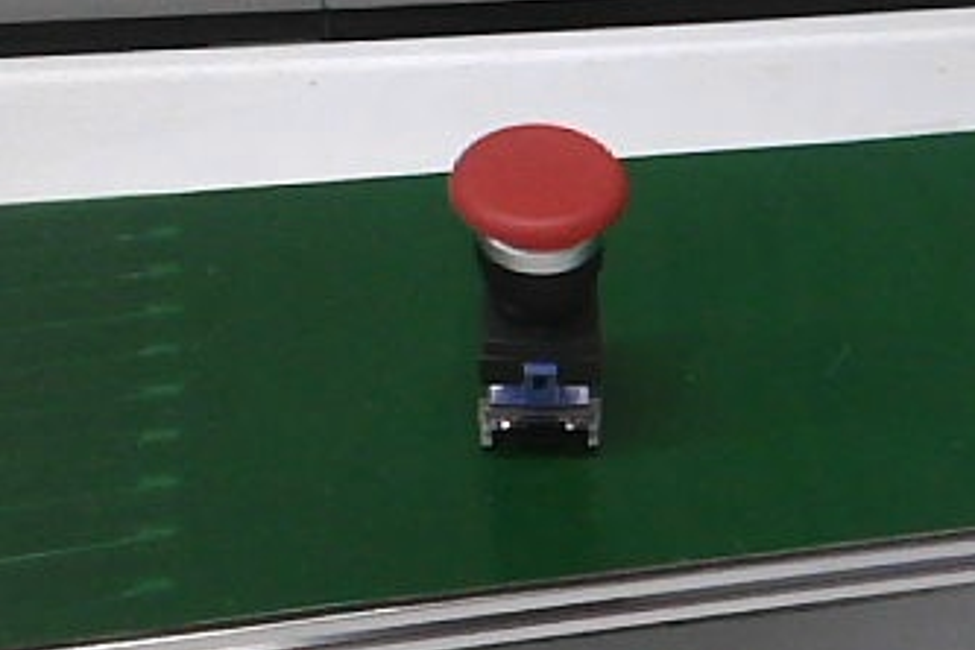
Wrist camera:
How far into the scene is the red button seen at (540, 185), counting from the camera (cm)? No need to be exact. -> 30 cm
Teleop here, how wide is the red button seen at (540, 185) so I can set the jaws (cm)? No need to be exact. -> 4 cm
